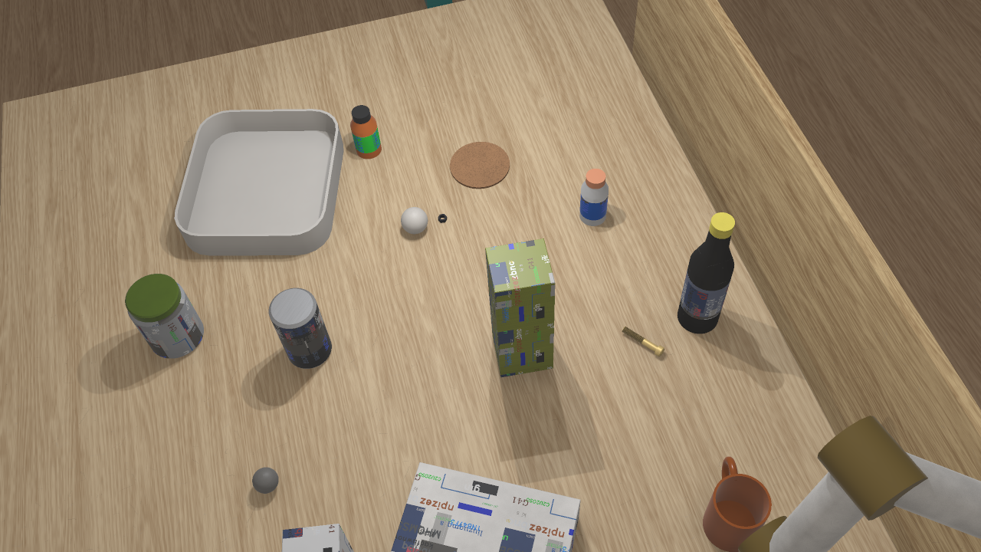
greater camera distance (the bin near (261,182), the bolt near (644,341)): the bin
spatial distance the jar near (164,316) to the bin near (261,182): 0.35 m
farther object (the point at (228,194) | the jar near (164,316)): the point at (228,194)
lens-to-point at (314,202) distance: 1.53 m
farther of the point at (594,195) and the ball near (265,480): the point at (594,195)
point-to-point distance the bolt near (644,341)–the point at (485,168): 0.41 m
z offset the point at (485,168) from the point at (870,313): 0.22 m
